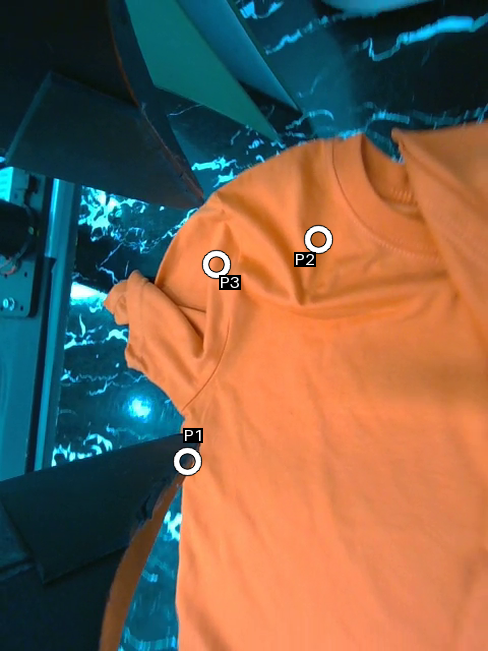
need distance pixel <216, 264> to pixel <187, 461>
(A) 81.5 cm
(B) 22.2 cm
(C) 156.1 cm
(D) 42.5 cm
(B) 22.2 cm
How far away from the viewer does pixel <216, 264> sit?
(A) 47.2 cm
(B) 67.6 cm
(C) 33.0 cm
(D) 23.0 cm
(C) 33.0 cm
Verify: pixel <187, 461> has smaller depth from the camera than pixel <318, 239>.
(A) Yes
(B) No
(A) Yes
